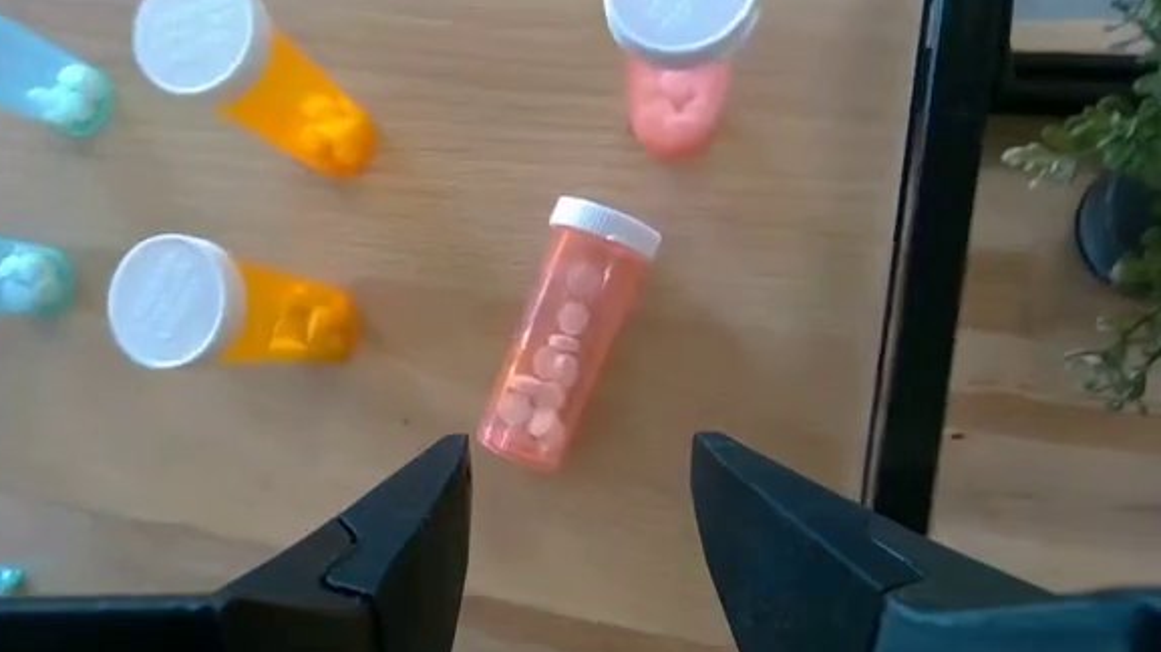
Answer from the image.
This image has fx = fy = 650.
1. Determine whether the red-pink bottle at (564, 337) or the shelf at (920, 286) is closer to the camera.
The shelf
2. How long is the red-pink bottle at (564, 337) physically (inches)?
2.5 in
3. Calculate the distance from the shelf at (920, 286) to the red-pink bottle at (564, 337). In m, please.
0.077 m
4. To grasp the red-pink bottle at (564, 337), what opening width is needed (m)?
0.023 m
